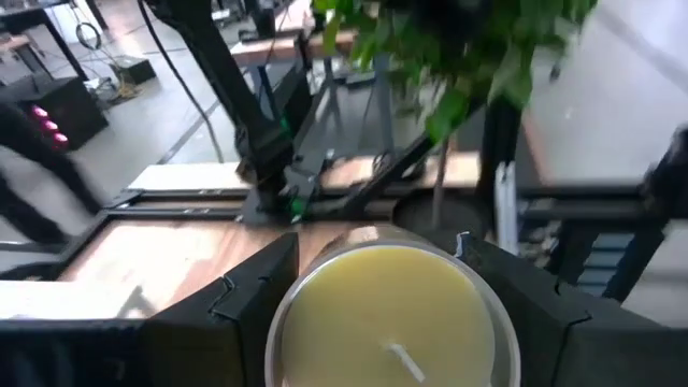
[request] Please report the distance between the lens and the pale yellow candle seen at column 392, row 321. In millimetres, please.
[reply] I'd say 70 millimetres.
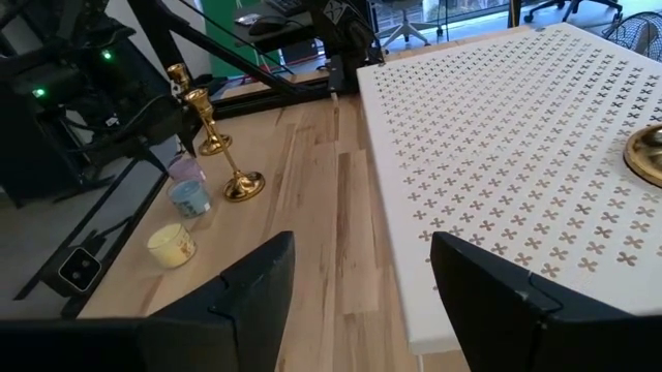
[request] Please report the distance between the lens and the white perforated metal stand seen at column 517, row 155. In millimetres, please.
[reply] I'd say 213 millimetres.
